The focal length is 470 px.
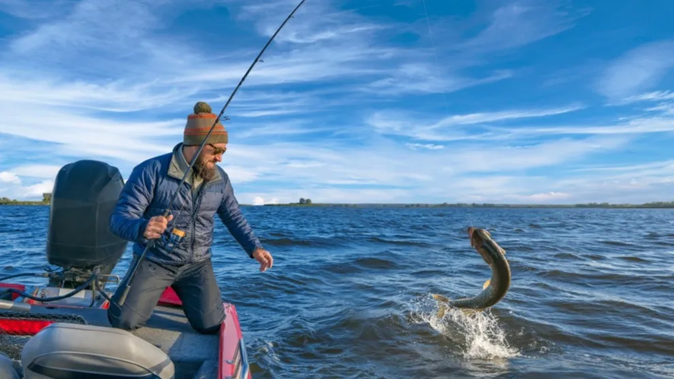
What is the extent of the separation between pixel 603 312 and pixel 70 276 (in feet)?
27.8

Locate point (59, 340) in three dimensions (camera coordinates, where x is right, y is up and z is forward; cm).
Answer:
(-154, -84, 262)

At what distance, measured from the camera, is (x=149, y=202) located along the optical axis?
408 centimetres

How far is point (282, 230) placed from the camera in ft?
87.5

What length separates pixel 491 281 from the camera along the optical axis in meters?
5.97

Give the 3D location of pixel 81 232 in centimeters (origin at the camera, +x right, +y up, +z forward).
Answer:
(-292, -49, 538)

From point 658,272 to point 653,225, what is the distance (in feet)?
111

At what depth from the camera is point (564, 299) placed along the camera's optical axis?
9352mm

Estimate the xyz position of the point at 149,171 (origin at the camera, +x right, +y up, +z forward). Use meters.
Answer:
(-1.61, 0.16, 4.05)

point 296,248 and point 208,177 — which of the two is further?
point 296,248

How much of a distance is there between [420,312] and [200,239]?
16.1 ft

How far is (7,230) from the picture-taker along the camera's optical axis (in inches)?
895

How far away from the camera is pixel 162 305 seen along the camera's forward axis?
5121 millimetres

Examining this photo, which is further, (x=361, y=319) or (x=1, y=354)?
(x=361, y=319)

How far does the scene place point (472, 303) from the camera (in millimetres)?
6074

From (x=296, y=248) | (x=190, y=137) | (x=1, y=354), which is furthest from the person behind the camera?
(x=296, y=248)

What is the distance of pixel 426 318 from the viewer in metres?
7.82

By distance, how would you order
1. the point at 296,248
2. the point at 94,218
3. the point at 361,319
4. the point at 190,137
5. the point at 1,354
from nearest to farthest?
the point at 1,354 → the point at 190,137 → the point at 94,218 → the point at 361,319 → the point at 296,248

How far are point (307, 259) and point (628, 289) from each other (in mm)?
8491

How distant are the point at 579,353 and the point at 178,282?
5383 mm

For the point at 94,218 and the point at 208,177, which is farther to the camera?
the point at 94,218

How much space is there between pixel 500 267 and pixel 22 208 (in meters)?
86.2

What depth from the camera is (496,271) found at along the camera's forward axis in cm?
586
